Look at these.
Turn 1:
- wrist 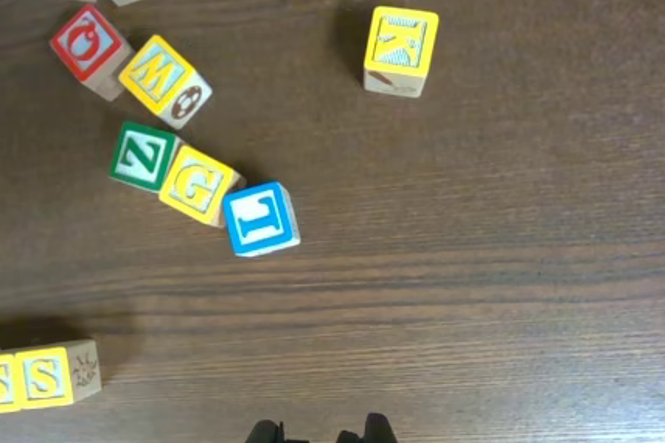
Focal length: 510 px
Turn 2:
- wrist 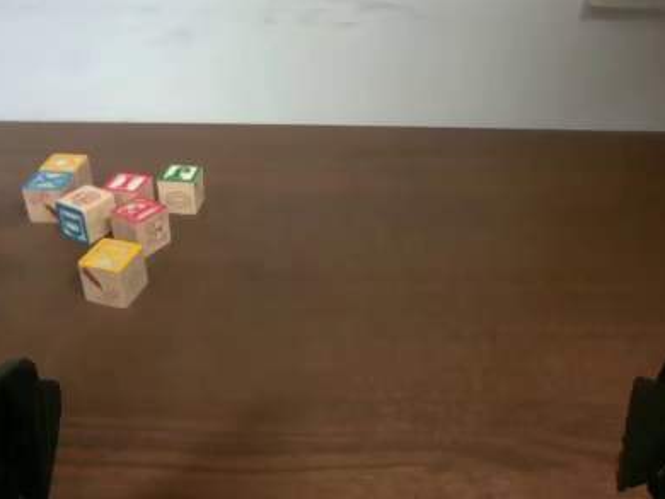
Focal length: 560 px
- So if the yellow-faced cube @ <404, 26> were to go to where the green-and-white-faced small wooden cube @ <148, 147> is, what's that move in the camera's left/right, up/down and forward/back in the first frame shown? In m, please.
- 0.126 meters to the left, 0.053 meters down, 0.018 meters forward
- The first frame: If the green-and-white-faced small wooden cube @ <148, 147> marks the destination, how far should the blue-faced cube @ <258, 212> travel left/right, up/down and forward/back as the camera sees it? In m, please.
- 0.057 meters to the left, 0.034 meters up, 0.008 meters forward
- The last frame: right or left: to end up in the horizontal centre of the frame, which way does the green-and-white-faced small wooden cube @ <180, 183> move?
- Right
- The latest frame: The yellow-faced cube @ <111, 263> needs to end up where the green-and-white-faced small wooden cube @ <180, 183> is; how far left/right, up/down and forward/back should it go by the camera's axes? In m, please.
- 0.020 meters to the right, 0.052 meters up, 0.097 meters forward
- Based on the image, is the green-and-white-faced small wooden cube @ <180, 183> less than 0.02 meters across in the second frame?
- Nope
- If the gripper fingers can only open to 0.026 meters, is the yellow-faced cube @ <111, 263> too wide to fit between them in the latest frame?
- Yep
